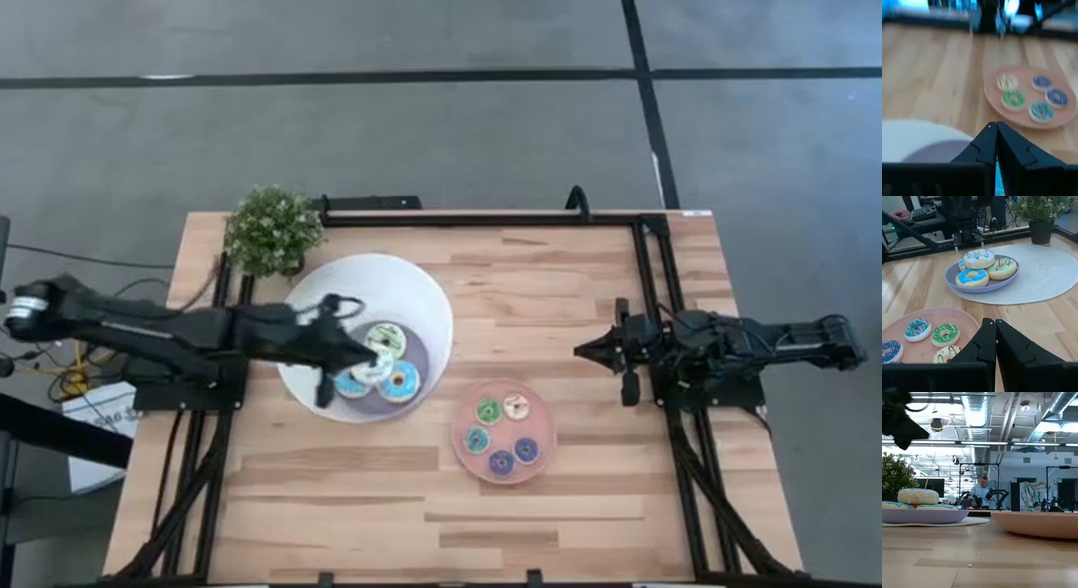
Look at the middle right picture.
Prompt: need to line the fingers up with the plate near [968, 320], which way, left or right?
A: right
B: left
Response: B: left

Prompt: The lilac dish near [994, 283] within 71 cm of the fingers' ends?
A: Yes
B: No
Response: A: Yes

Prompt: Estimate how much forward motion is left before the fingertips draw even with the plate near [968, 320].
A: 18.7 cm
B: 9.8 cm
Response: A: 18.7 cm

